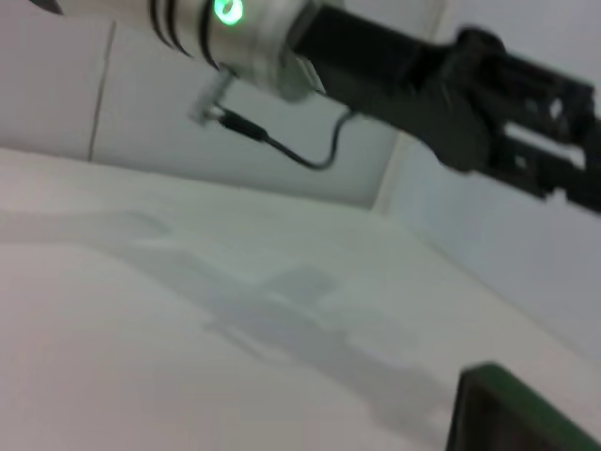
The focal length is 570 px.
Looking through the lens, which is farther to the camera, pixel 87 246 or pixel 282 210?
pixel 282 210

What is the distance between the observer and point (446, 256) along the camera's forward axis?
76.8 centimetres

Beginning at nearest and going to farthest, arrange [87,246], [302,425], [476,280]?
[302,425], [87,246], [476,280]

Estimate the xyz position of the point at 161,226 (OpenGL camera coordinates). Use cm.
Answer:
(-14.3, 0.0, -56.4)

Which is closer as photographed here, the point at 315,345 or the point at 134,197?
the point at 315,345

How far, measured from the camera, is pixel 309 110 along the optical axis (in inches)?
28.66

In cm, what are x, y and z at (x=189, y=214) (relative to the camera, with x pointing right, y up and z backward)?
(-12.8, 1.4, -61.8)

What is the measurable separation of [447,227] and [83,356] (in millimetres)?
557

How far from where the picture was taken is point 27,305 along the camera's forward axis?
0.374 metres

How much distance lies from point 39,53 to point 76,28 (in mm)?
45

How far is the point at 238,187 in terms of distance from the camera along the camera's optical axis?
2.455 feet

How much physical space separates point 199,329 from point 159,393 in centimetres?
8.2

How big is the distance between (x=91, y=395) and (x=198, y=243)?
0.250m

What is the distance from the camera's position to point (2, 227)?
0.461 m

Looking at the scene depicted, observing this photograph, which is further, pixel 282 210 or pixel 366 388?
pixel 282 210

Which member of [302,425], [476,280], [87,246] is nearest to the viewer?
[302,425]

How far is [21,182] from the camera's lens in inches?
21.92

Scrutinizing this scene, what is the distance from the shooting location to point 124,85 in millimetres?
631

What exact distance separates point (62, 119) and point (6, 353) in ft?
1.202

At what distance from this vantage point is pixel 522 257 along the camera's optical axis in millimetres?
693

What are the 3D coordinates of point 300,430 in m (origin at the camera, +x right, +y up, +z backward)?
(-0.004, -0.120, -0.337)

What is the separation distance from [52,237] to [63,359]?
167mm

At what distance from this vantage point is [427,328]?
1.758 feet
